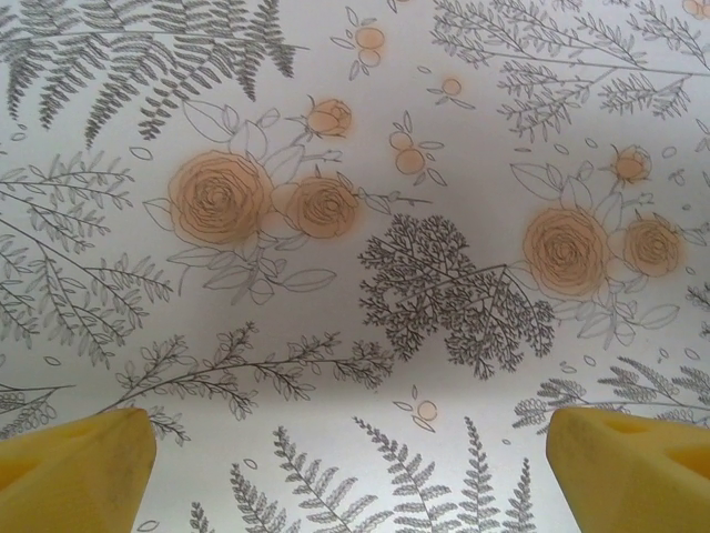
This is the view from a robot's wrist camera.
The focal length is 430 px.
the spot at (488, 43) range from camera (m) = 0.20
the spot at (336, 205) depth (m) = 0.18
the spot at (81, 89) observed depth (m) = 0.17
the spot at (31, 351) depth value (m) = 0.15
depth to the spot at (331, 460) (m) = 0.16
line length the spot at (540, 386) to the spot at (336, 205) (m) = 0.11
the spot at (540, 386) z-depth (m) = 0.17
